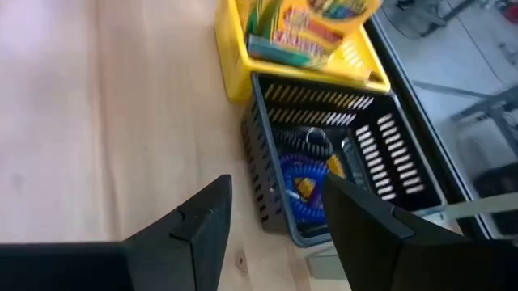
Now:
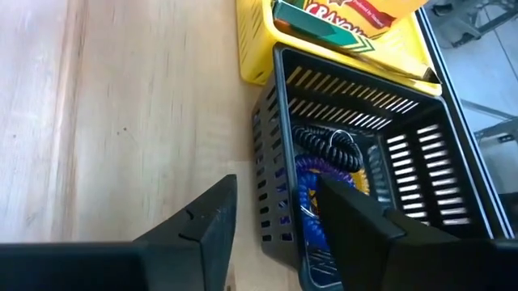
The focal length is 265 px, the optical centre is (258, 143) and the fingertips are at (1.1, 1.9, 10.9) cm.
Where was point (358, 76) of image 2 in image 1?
[318, 85]
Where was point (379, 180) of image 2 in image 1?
[353, 166]
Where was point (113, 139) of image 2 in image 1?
[138, 158]
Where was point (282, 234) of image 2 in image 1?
[275, 210]
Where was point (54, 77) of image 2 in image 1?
[88, 116]
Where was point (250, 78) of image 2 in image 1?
[236, 95]
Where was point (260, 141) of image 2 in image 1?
[250, 145]
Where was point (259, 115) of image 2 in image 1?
[246, 125]
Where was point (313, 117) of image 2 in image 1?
[291, 121]
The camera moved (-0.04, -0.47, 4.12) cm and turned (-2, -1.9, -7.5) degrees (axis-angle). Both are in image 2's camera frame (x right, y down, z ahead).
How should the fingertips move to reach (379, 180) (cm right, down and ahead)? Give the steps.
Same point in image 1: (353, 166)
Lens distortion: small
Corrected for the turn = (353, 166) rotated by (2, 1.9, 7.5) degrees = (359, 170)
Shift in x = 359 - 379 = -20 px
Pixels from centre = 359 - 258 = 101 px
Depth = (focal length × move right - pixels from centre × move ahead) / shift = (265 × (-0.04) - 101 × 4.12) / (-20) = (-10.6 - 416.12) / (-20) = -426.72 / (-20) = 21.3 cm
Right of the camera = (x - centre x) × depth / focal length = (379 - 258) × 21.3 / 265 = 9.7 cm
Down from the camera = (y - centre y) × depth / focal length = (180 - 143) × 21.3 / 265 = 3.0 cm
Offset = (right, down, depth) - fingertips = (9.7, 3.0, 21.3) - (1.1, 1.9, 10.9) = (8.6, 1.1, 10.4) cm
Would closing now pinch that exact spot? no
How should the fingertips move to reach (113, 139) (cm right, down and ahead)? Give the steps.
Same point in image 1: (138, 158)
Lens distortion: small
Corrected for the turn = (138, 158) rotated by (2, 1.9, 7.5) degrees = (148, 134)
Shift in x = 148 - 113 = 35 px
Pixels from centre = 148 - 258 = -110 px
Depth = (focal length × move right - pixels from centre × move ahead) / shift = (265 × (-0.04) - (-110) × 4.12) / 35 = (-10.6 - (-453.2)) / 35 = 442.6 / 35 = 12.6 cm
Right of the camera = (x - centre x) × depth / focal length = (113 - 258) × 12.6 / 265 = -6.9 cm
Down from the camera = (y - centre y) × depth / focal length = (139 - 143) × 12.6 / 265 = -0.2 cm
Offset = (right, down, depth) - fingertips = (-6.9, -0.2, 12.6) - (1.1, 1.9, 10.9) = (-8.0, -2.1, 1.7) cm
Would closing now pinch that exact spot? no
